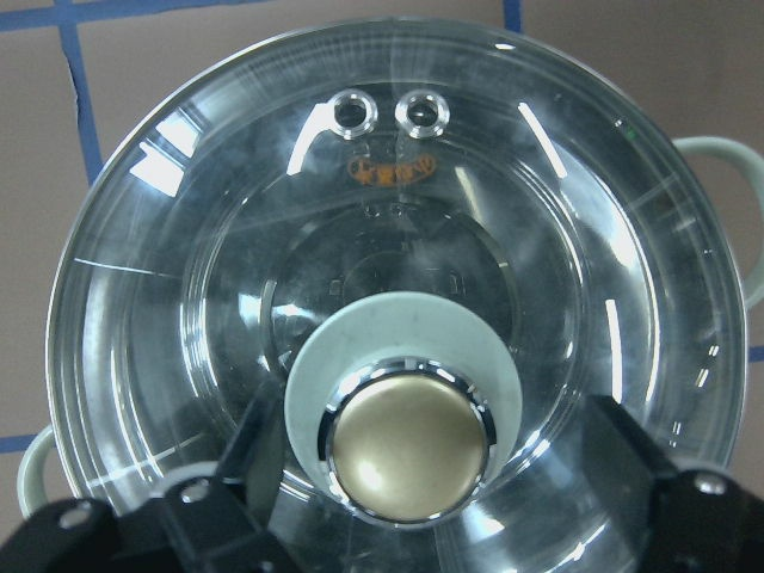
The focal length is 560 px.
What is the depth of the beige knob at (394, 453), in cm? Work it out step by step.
True size ≈ 3.7 cm
Endpoints: (338, 477), (478, 418)
Apparent size = sqrt((478 - 338)^2 + (477 - 418)^2) = 152 px
Distance from the camera = focal length * true size / apparent size = 560 * 3.7 / 152 = 13.6 cm
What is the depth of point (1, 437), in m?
0.332
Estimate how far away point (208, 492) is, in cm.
10.2
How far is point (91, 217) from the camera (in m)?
0.177
